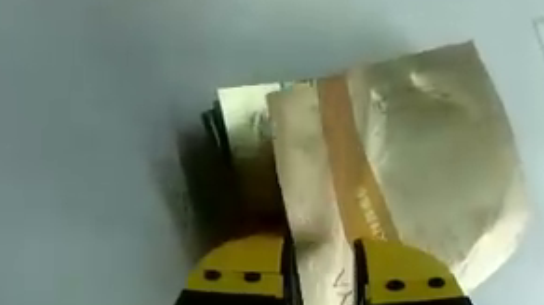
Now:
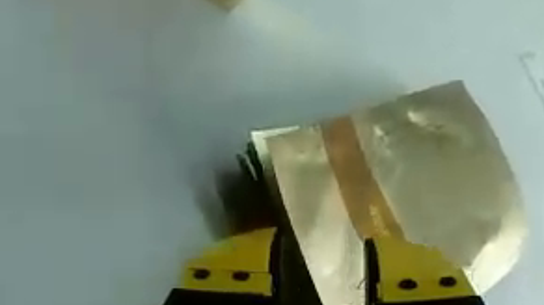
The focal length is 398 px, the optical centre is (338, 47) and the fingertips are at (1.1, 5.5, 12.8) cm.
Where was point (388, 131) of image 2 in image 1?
[386, 95]
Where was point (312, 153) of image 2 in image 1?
[305, 117]
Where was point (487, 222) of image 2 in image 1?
[487, 205]
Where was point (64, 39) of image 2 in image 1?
out of view
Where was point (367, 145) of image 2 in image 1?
[361, 111]
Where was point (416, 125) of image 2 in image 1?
[419, 91]
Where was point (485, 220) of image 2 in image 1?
[485, 203]
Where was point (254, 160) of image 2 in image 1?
[218, 122]
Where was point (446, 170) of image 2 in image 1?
[447, 144]
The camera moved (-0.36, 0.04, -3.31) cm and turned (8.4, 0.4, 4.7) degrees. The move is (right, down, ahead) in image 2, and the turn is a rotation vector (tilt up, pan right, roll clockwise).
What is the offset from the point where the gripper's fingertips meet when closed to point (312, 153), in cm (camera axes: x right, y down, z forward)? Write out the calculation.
Match in image 1: (305, 117)
Lens distortion: small
Corrected for the turn = (305, 117) rotated by (-8.4, -0.4, -4.7) degrees = (309, 182)
Disparity in y = 182 - 153 = 29 px
Pixels from centre = 182 - 47 = 135 px
Depth = (focal length × move down - pixels from centre × move ahead) / disparity = (398 × 0.04 - 135 × (-3.31)) / 29 = (15.92 - (-446.85)) / 29 = 462.77 / 29 = 16.0 cm
Right of the camera = (x - centre x) × depth / focal length = (312 - 338) × 16.0 / 398 = -1.0 cm
Down from the camera = (y - centre y) × depth / focal length = (153 - 47) × 16.0 / 398 = 4.3 cm
From the fingertips = (right, down, depth) - fingertips = (-1.0, 4.3, 16.0) - (1.1, 5.5, 12.8) = (-2.1, -1.2, 3.2) cm
Between the fingers? no
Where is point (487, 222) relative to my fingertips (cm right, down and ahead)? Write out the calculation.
Match in image 1: (487, 205)
Lens distortion: too large to triangulate
Estimated depth ≈ 20.4 cm
Right of the camera ≈ 8.7 cm
Down from the camera ≈ 10.2 cm
From the fingertips = (right, down, depth) - fingertips = (8.7, 10.2, 20.4) - (1.1, 5.5, 12.8) = (7.6, 4.7, 7.6) cm
Between the fingers? no
